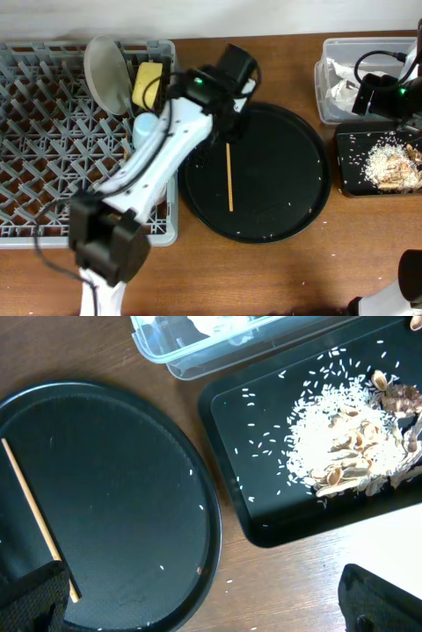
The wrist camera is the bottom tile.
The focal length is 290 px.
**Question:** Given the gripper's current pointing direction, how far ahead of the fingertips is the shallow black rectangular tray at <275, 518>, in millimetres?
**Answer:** approx. 215 mm

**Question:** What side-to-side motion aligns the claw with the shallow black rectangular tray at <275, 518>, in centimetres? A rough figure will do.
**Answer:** right by 9 cm

